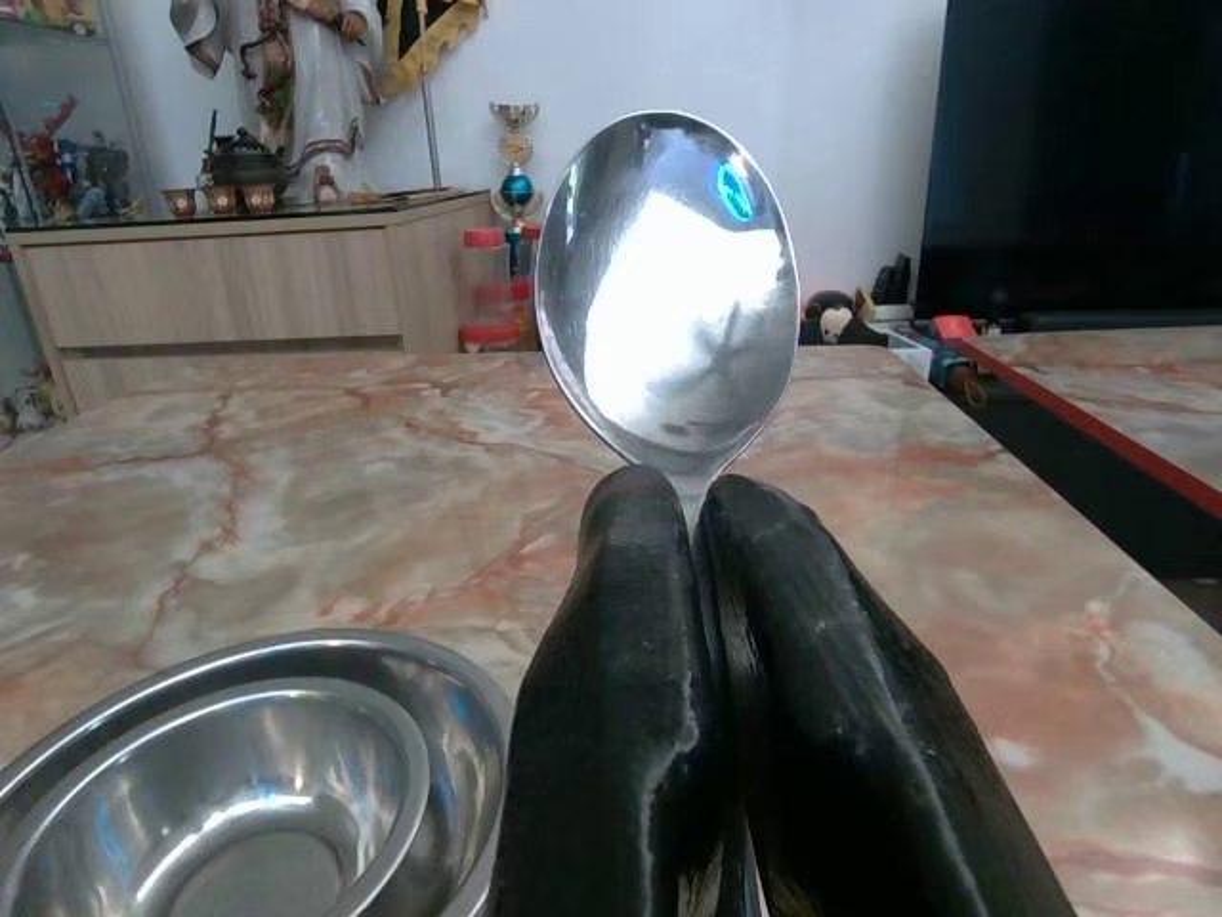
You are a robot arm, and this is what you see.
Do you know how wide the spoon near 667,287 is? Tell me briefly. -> From the image, the width of the spoon near 667,287 is estimated at 4.6 cm.
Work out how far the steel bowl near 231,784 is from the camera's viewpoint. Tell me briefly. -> Seen from the camera, the steel bowl near 231,784 lies at a depth of 25.0 cm.
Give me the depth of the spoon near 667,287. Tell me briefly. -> The spoon near 667,287 has a depth from the camera of 12.0 cm.
